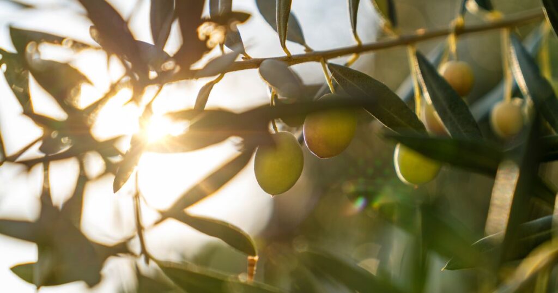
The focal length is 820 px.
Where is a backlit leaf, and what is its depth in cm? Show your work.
Location: (377, 98)
Endpoints: (329, 63), (423, 130)
Apparent span = sqrt((423 - 329)**2 + (130 - 63)**2) = 115 px
Real span ~ 4.1 cm
Distance = focal length * real span / apparent span = 820 * 4.1 / 115 = 29.2 cm
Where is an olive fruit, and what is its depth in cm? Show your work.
Location: (279, 163)
Endpoints: (268, 193), (289, 132)
Apparent span = sqrt((289 - 268)**2 + (193 - 132)**2) = 65 px
Real span ~ 2.3 cm
Distance = focal length * real span / apparent span = 820 * 2.3 / 65 = 29.0 cm
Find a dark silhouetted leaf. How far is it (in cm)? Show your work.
Location: (209, 280)
Endpoints: (159, 267), (280, 291)
Apparent span = sqrt((280 - 159)**2 + (291 - 267)**2) = 123 px
Real span ~ 3.9 cm
Distance = focal length * real span / apparent span = 820 * 3.9 / 123 = 26.0 cm
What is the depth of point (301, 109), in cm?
20.7
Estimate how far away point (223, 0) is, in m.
0.283
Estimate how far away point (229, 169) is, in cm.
27.7
